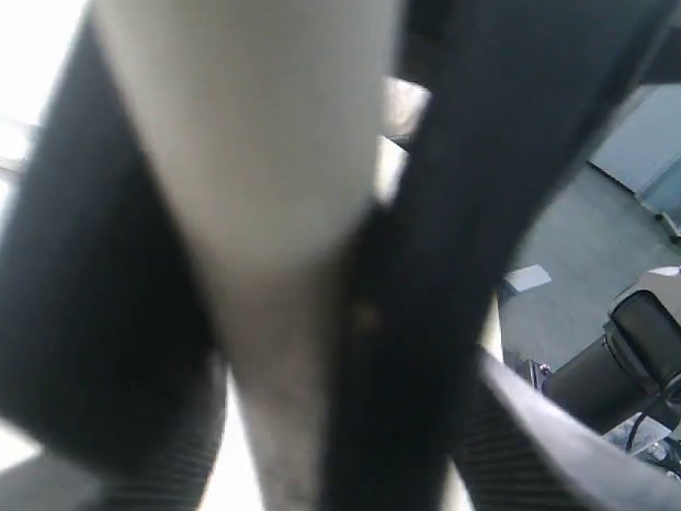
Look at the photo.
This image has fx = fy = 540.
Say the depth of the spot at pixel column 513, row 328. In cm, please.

206.9 cm

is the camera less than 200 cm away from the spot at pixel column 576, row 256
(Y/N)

N

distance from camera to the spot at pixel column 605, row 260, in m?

3.152 m

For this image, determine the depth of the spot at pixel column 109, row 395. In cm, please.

8.9 cm

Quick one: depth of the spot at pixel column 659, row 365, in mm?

475 mm

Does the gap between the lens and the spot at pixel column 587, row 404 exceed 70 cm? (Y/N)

N

